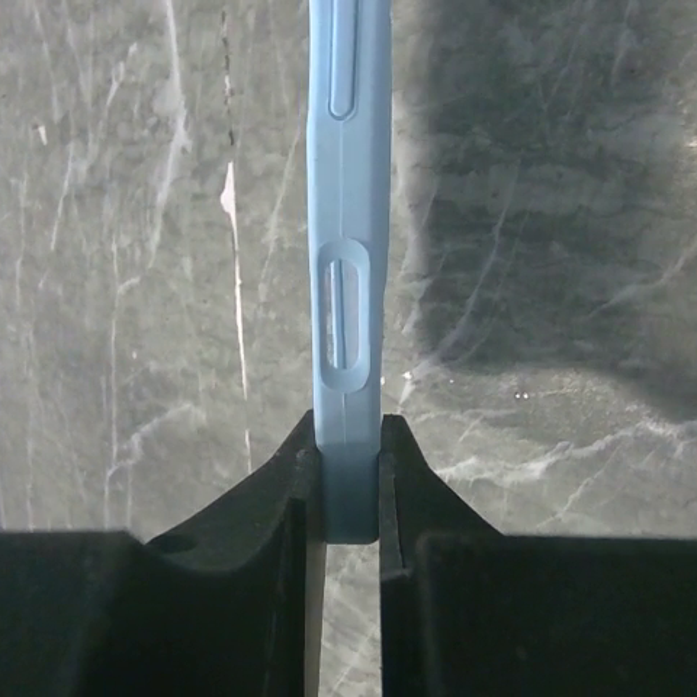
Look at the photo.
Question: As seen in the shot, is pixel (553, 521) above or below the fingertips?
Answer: Below.

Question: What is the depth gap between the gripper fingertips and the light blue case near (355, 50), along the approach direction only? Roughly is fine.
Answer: Approximately 1cm.

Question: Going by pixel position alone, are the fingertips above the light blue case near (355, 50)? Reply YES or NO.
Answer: NO.

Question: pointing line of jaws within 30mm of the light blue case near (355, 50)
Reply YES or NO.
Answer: NO

